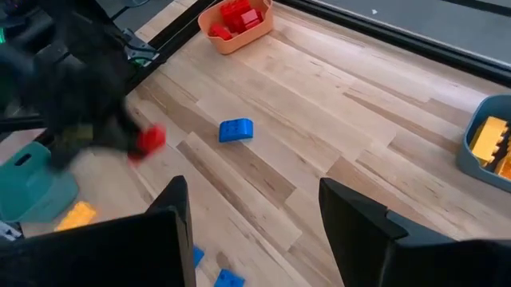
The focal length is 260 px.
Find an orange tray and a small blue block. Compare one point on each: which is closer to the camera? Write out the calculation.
Orange tray: at (210, 17), depth ≈ 57.6 cm
Small blue block: at (236, 128), depth ≈ 45.2 cm
Depths: 45.2 < 57.6
Closer to the camera: small blue block
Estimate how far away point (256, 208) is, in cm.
40.0
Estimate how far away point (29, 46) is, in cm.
75.7
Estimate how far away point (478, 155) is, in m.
0.320
